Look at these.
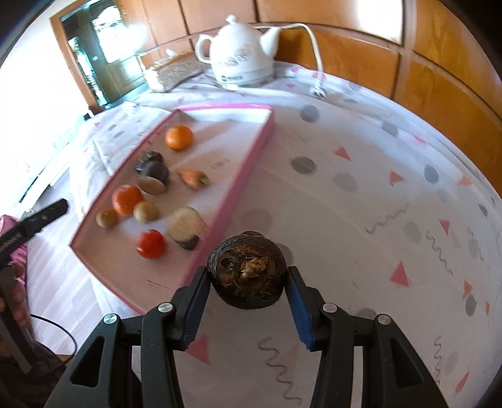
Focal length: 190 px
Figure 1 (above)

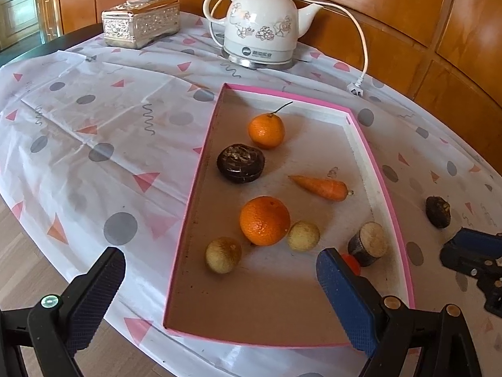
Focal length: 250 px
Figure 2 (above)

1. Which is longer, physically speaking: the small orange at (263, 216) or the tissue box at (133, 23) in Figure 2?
tissue box
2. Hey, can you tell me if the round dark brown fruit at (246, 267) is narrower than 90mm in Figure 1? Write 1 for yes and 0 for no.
1
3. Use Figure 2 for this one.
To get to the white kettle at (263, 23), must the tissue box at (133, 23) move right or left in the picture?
right
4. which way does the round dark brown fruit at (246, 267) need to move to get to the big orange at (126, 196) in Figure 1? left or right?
left
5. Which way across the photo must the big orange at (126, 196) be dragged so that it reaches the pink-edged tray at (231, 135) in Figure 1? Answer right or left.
right
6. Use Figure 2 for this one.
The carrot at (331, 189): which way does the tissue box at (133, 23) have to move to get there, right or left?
right
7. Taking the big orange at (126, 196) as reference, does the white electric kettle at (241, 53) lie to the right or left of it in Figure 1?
right
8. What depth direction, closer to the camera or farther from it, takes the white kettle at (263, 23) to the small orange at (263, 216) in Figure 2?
closer
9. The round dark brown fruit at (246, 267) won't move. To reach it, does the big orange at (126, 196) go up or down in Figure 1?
down
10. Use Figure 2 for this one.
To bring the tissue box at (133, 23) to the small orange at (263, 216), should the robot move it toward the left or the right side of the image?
right
